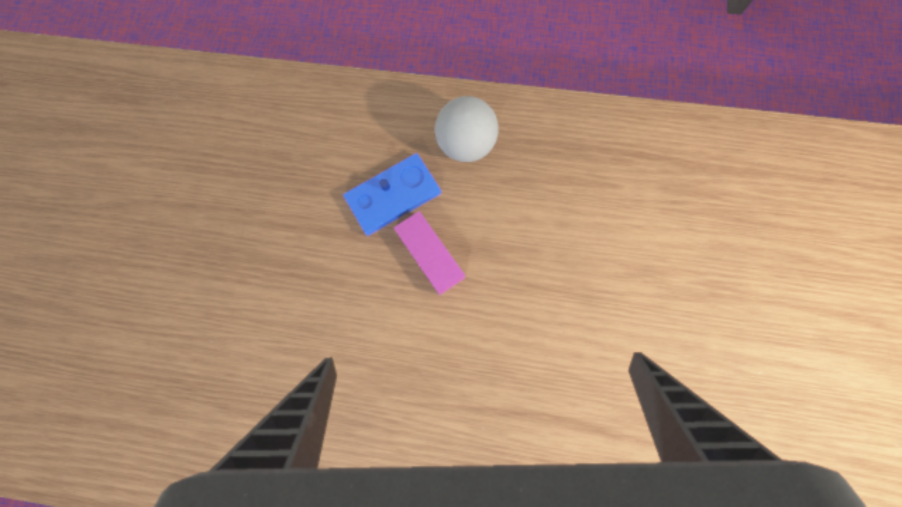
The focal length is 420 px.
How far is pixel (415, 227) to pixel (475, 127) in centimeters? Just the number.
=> 11.7
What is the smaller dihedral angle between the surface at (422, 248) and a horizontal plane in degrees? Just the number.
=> 1
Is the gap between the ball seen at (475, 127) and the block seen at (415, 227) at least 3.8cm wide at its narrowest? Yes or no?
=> yes
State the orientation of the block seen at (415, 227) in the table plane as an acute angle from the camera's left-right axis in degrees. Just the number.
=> 55
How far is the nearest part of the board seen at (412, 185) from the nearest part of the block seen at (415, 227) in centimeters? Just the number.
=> 1.1
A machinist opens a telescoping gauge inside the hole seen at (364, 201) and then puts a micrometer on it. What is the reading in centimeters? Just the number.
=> 1.6
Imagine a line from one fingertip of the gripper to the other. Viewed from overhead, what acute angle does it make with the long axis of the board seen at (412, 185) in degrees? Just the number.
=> 30
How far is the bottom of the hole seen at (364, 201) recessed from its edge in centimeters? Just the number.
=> 0.3
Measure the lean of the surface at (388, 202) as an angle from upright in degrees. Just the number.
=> 90
